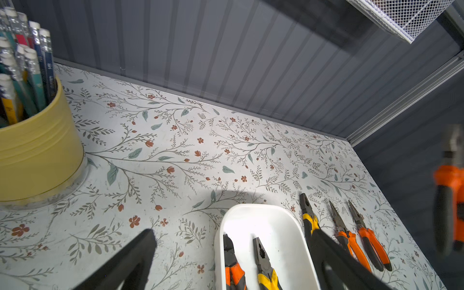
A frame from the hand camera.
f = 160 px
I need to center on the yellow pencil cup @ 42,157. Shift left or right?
The yellow pencil cup @ 42,157? left.
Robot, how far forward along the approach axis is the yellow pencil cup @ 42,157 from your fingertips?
Around 8.9 cm to go.
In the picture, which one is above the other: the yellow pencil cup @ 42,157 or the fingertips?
In the picture, the yellow pencil cup @ 42,157 is above the fingertips.
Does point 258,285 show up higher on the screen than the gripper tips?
No.
